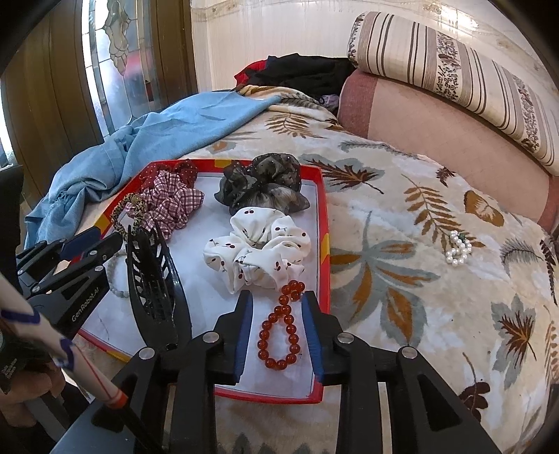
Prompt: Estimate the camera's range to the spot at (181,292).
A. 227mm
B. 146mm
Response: B.

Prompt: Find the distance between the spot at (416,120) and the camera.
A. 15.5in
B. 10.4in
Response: A.

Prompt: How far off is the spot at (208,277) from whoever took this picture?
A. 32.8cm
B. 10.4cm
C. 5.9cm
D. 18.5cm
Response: D.

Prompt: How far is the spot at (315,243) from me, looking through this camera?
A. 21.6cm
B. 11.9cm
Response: A.

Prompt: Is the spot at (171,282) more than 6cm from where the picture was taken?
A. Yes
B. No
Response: A.

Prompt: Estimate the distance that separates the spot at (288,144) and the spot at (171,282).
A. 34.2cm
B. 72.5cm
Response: A.

